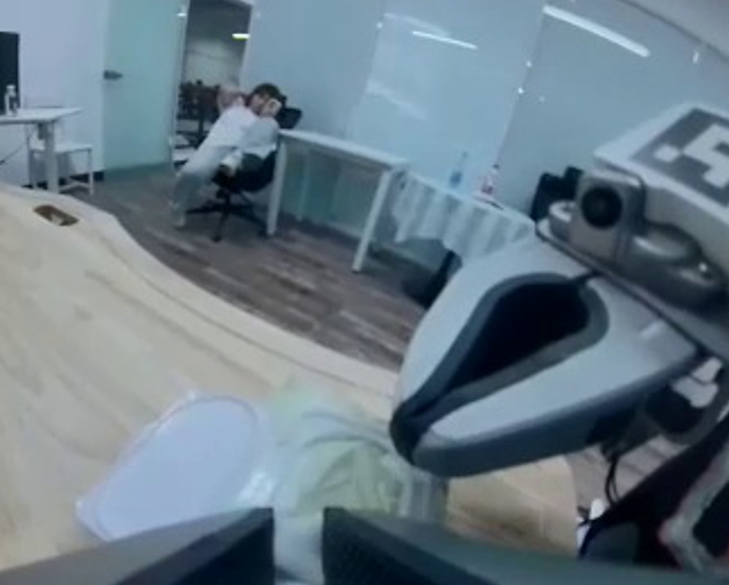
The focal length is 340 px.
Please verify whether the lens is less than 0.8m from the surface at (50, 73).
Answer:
No.
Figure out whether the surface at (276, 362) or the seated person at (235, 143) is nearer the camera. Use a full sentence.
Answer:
Between the seated person at (235, 143) and the surface at (276, 362), the one more in the foreground is the surface at (276, 362).
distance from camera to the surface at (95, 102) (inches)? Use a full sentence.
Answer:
From the viewpoint of this photo, the surface at (95, 102) is 91.3in away.
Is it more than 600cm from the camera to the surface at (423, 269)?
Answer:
No.
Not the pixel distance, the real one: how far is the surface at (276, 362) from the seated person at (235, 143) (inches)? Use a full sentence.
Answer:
From the surface at (276, 362) to the seated person at (235, 143) it is 88.3in.
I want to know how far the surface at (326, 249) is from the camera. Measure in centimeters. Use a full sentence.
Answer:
From where the picture was taken, the surface at (326, 249) is about 261.7cm away.
